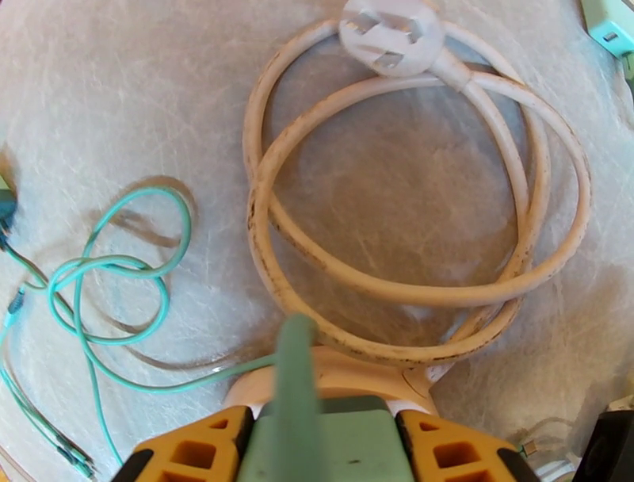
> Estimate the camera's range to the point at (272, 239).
Close to 12.9 centimetres.
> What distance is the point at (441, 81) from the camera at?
It's roughly 10.8 centimetres from the lens.
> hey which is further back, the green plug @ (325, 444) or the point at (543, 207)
The point at (543, 207) is deeper.
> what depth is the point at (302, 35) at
It's roughly 11.2 centimetres from the lens.
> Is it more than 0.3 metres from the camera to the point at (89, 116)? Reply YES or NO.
NO.
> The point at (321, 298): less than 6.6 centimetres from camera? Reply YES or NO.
NO.
